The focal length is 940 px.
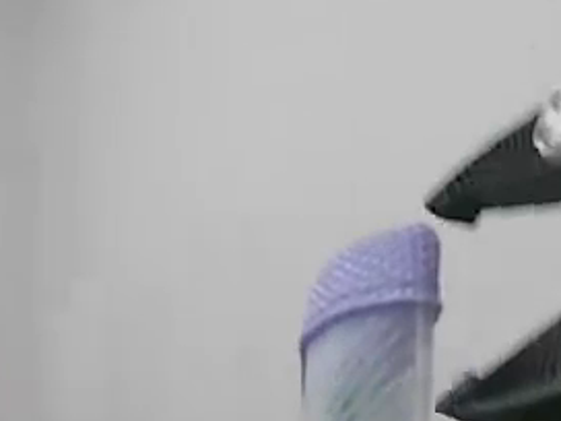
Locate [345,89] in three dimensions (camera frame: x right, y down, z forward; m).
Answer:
(0.077, -0.144, 1.119)

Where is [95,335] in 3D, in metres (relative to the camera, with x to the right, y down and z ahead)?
(-0.275, 0.188, 1.441)

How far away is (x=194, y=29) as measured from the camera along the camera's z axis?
1.30 meters

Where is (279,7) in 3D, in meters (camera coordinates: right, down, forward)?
(-0.001, -0.255, 1.191)

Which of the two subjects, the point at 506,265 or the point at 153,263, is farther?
the point at 153,263

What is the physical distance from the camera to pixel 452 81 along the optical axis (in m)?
1.02

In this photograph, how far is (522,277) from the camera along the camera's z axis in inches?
37.44

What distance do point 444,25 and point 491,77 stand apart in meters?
0.09

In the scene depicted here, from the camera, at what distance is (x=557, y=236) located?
924 millimetres

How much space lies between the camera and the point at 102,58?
1430mm

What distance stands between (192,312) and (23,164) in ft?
1.36

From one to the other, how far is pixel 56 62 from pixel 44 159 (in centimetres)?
15.2

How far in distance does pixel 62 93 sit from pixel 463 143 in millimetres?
732

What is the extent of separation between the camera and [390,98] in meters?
1.07

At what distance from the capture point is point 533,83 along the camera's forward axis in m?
0.95

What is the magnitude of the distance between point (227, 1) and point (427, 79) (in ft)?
1.12

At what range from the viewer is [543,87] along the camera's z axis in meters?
0.94

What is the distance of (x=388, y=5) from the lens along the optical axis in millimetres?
1075

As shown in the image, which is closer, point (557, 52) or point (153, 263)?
point (557, 52)

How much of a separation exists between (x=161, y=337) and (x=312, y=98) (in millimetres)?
423
